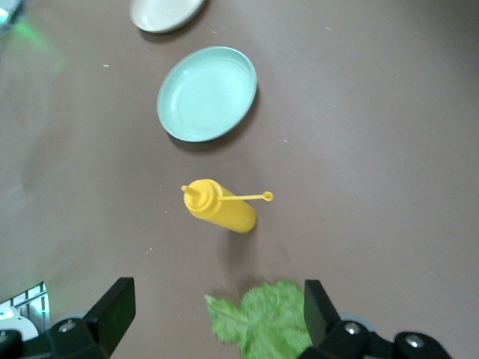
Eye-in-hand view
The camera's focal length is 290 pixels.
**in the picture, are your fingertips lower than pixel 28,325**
No.

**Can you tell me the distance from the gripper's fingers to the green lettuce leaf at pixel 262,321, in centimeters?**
Roughly 27.2 centimeters.

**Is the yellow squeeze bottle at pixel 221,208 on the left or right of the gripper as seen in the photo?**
Left!

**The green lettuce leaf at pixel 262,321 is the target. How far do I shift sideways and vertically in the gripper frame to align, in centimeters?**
You'd move 4.2 centimeters to the right and 16.0 centimeters down.

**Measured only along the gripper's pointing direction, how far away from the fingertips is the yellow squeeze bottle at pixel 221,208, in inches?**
About 7.0 inches along the axis.

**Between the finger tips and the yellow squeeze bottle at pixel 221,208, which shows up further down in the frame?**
The finger tips are further down in the frame.

